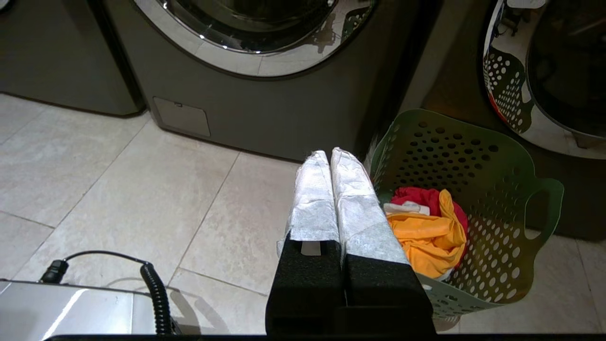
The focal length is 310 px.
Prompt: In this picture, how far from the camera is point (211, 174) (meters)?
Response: 0.934

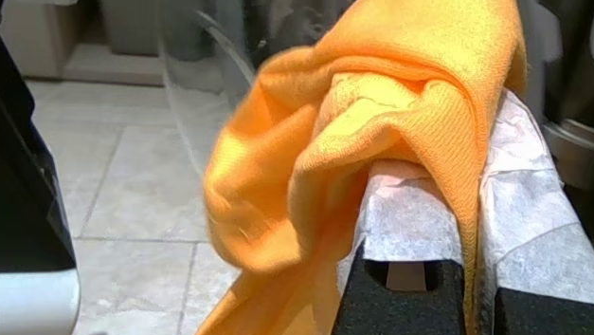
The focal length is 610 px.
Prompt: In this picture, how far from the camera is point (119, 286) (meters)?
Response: 1.192

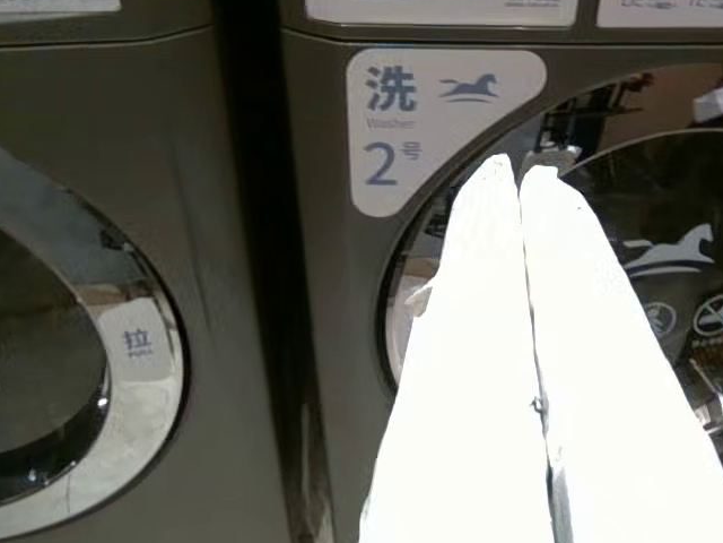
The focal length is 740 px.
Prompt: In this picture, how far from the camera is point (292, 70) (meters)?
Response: 0.592

